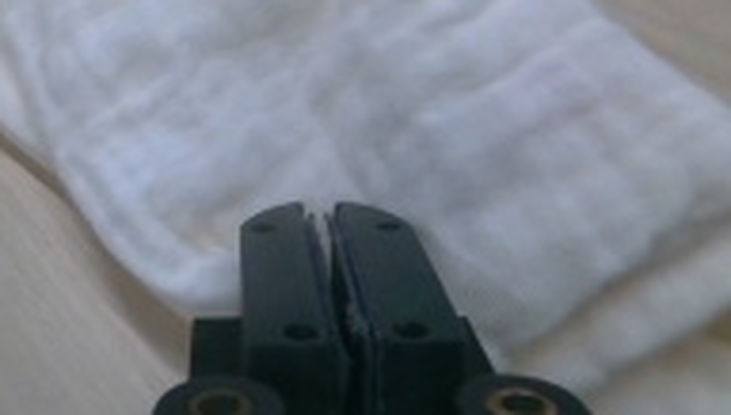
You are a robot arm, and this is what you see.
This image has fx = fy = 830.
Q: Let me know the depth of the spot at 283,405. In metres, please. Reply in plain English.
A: From where the picture was taken, the spot at 283,405 is about 0.069 metres away.
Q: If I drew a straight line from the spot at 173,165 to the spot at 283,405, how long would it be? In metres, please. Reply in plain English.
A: The spot at 173,165 and the spot at 283,405 are 0.051 metres apart.
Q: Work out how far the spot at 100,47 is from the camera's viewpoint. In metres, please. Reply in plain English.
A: From where the picture was taken, the spot at 100,47 is about 0.125 metres away.
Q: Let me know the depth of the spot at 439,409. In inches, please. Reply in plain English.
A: The spot at 439,409 appears at a camera distance of 3.0 inches.
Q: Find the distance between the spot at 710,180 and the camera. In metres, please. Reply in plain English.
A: The camera is separated from the spot at 710,180 by 0.099 metres.
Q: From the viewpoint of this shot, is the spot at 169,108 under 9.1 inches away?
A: Yep
